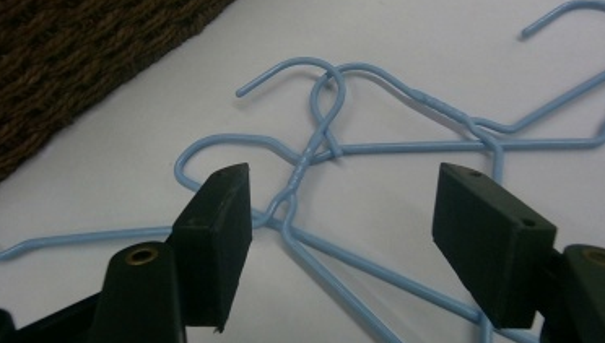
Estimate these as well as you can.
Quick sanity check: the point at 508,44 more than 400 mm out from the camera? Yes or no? No
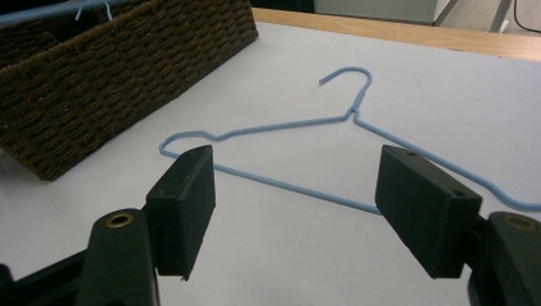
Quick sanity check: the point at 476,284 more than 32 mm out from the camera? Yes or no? Yes
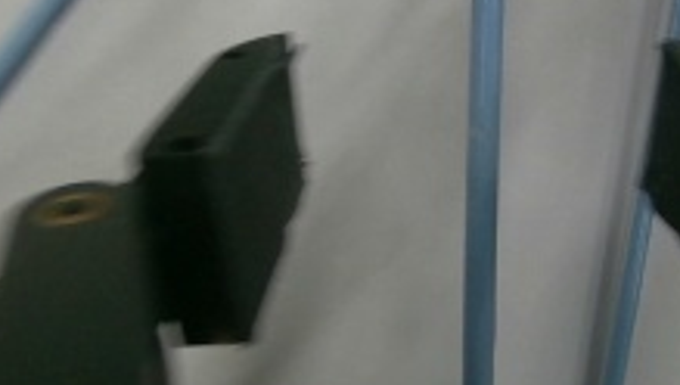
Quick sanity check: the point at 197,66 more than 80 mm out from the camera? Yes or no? Yes
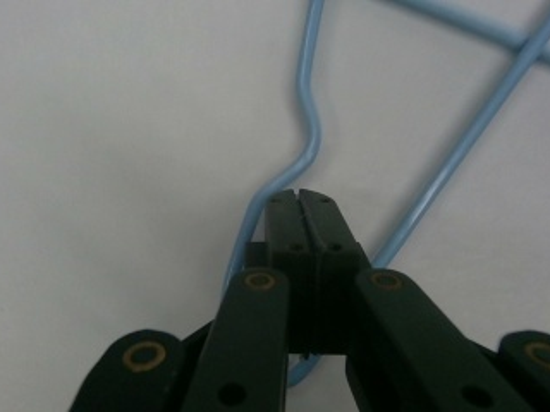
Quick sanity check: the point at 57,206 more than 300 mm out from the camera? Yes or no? No
